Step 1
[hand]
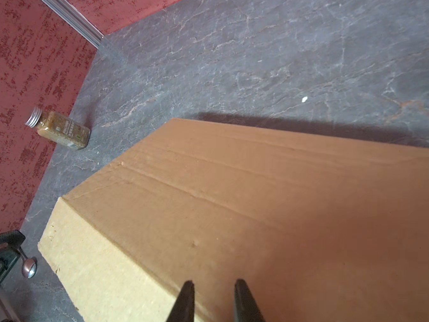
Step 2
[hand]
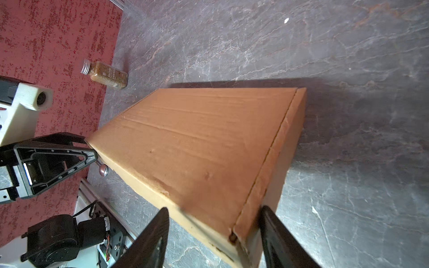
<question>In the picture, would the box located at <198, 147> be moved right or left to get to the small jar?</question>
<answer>left</answer>
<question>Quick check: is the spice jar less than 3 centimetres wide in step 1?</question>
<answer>no</answer>
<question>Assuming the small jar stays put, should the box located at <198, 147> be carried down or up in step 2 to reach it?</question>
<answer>up</answer>
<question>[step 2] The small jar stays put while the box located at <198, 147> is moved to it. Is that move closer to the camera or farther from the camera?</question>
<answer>farther</answer>
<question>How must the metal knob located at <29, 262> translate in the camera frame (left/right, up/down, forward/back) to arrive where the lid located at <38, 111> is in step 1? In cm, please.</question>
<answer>4.0 centimetres to the right; 30.2 centimetres up; 2.7 centimetres back</answer>
